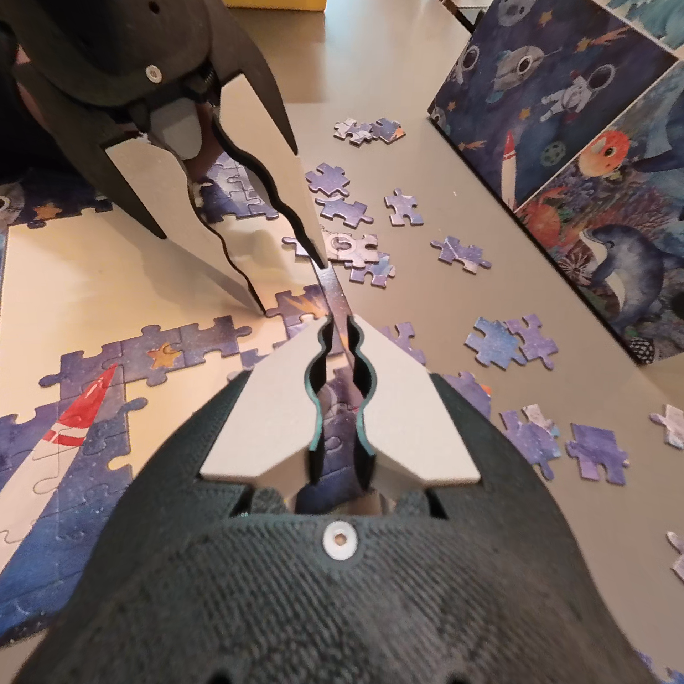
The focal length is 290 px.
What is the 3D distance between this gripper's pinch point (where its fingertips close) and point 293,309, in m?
0.052

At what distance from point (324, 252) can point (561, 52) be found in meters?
0.232

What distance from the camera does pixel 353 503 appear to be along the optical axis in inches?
5.90

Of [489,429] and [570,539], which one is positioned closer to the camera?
[570,539]

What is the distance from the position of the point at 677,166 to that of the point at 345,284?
0.709ft

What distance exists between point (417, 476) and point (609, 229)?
0.820 ft

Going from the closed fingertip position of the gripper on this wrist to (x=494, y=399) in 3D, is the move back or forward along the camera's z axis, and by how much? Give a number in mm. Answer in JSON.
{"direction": "forward", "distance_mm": 30}

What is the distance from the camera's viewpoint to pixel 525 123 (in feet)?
0.765

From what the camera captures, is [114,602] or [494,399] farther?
[494,399]

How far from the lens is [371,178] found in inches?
10.02

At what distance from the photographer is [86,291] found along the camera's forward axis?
7.11 inches

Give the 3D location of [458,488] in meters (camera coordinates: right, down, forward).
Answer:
(0.025, 0.032, 0.062)

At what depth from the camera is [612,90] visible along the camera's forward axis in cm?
19.3

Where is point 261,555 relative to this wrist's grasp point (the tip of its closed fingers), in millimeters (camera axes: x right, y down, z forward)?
(-13, 50, -105)

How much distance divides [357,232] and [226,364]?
0.463 feet

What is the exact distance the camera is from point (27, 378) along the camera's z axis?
0.157 meters

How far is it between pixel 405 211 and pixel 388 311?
3.88 inches

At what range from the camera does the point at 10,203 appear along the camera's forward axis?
20.0 centimetres

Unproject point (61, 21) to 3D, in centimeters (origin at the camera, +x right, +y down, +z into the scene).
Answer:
(-10.5, -12.0, 10.7)

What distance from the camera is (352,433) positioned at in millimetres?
164

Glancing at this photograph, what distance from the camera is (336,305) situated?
197 mm

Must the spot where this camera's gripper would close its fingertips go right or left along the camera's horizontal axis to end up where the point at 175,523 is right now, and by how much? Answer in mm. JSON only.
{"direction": "left", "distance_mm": 32}

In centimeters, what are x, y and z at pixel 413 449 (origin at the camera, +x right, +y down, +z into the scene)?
(1.7, 2.6, 7.0)

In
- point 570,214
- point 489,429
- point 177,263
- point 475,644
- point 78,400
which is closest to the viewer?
point 475,644

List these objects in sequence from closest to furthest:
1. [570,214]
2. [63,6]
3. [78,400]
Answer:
1. [63,6]
2. [78,400]
3. [570,214]

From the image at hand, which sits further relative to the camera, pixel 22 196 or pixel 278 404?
pixel 22 196

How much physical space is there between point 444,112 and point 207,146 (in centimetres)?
23.8
